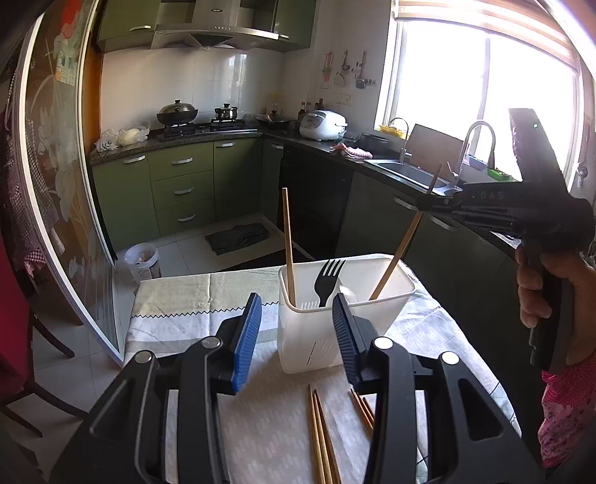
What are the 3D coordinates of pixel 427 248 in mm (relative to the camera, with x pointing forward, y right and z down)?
(852, 549, 20)

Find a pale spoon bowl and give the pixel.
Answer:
(348, 292)

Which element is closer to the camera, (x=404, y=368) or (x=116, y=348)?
(x=404, y=368)

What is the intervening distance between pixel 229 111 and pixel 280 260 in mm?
1241

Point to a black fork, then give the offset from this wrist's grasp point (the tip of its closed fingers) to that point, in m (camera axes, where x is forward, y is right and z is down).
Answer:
(328, 277), offset (0.124, 0.036, 0.003)

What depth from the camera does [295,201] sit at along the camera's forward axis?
1507mm

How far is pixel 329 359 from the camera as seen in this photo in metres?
0.272

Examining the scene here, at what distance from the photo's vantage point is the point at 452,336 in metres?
0.342

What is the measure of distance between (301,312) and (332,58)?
2.061 metres

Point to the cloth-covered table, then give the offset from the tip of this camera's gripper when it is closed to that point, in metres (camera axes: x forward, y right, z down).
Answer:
[194, 298], offset (0.240, -0.180, 0.061)

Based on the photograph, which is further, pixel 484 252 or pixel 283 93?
pixel 283 93

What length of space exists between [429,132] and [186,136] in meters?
1.578

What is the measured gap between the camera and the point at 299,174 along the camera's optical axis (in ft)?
4.540

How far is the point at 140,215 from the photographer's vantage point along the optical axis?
52.06 inches

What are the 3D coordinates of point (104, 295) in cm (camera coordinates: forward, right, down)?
(86.9, -101.0, 27.0)

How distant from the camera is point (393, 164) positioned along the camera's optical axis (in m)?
1.173

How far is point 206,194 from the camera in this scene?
1.580m

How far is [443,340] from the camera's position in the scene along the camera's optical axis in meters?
0.337

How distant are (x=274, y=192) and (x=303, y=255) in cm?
52.2

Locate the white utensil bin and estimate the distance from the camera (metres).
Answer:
(309, 338), 0.221 metres

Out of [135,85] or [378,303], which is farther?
[135,85]
